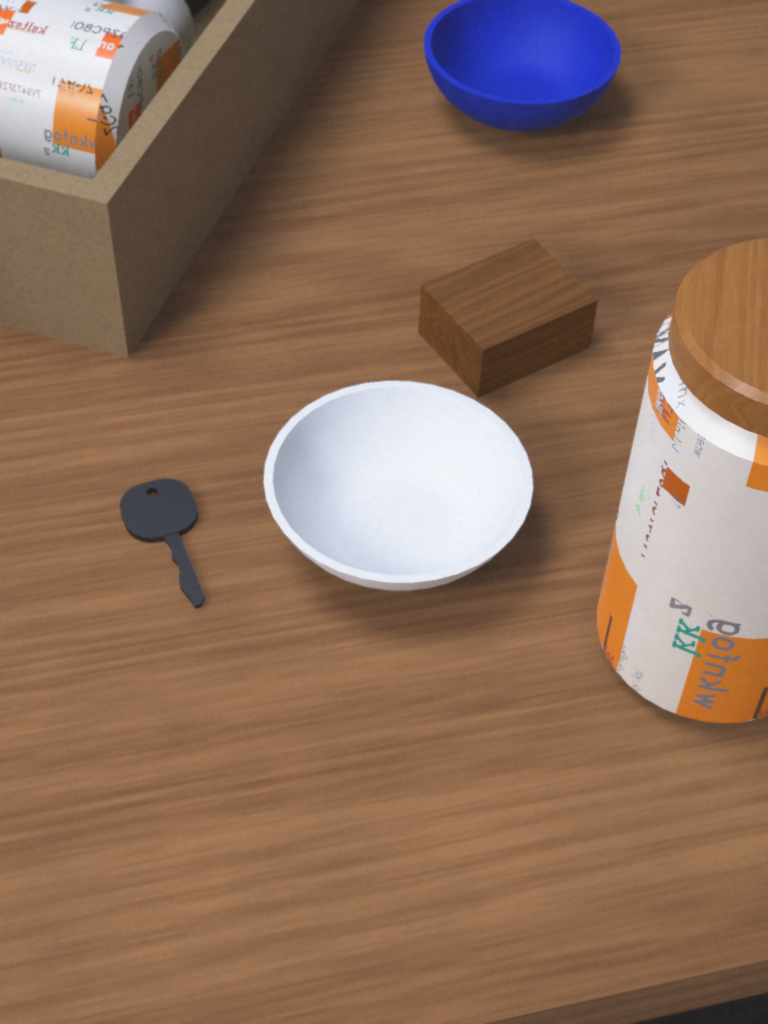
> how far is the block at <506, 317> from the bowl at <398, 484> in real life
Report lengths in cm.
I get 8.0 cm.
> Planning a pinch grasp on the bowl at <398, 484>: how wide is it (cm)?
About 9.1 cm across.
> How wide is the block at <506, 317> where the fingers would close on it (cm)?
I'd estimate 6.1 cm.
